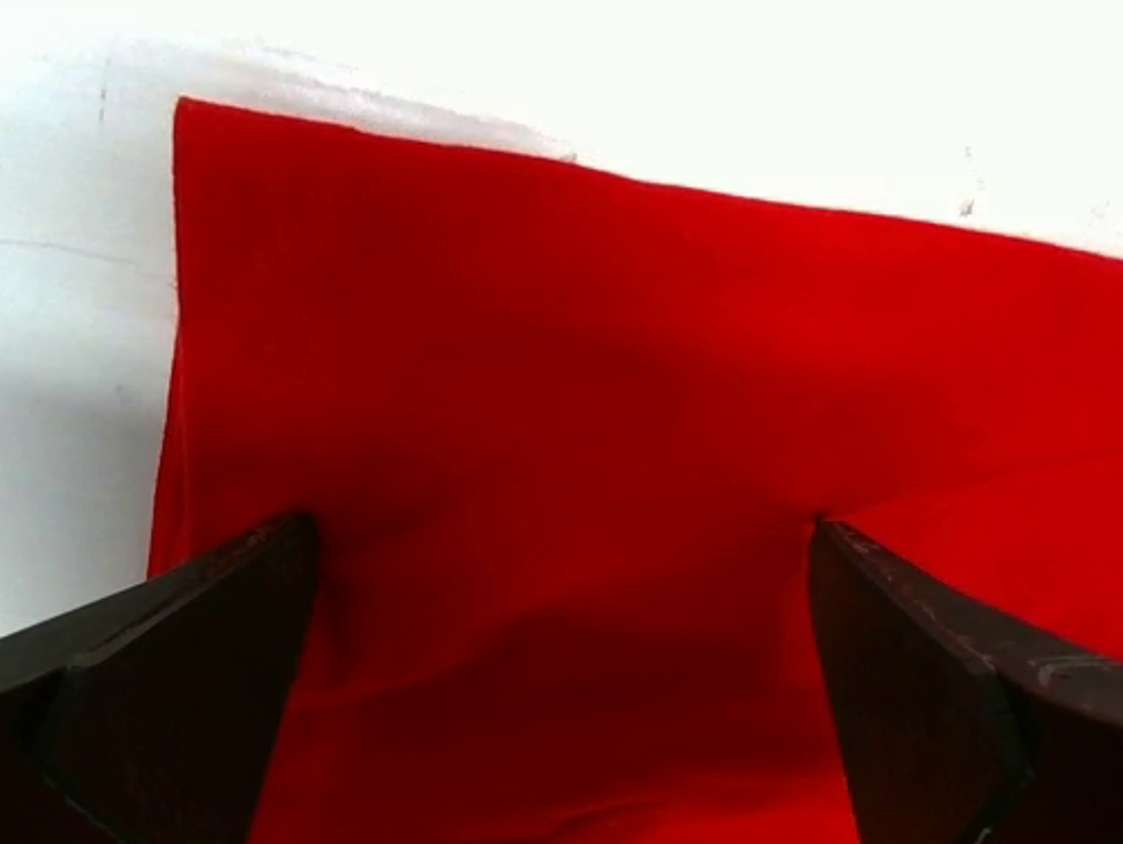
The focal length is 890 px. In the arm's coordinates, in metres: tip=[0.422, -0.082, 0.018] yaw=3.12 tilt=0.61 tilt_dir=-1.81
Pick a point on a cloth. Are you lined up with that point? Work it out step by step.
Cloth: pixel (605, 454)
Going straight down, the gripper lands at: (555, 539)
Gap right in the image ≈ 0.009 m
Gap up in the image ≈ 0.014 m
Image right, in the arm's axes = (cos(yaw), sin(yaw)) = (cos(3.12), sin(3.12)) = (-1.000, 0.022)
Image up, in the arm's axes = (-sin(yaw), cos(yaw)) = (-0.022, -1.000)
Move = gap right · image right + gap up · image up = 0.009 · (-1.000, 0.022) + 0.014 · (-0.022, -1.000) = (-0.009, -0.014) m
Target = tip + move = (0.422, -0.082) + (-0.009, -0.014) = (0.413, -0.096) m
Distance to move = √((-0.009)² + (-0.014)²) = 0.017 m
Lined up (within 0.02 m)? 0.017 < 0.02, so yes
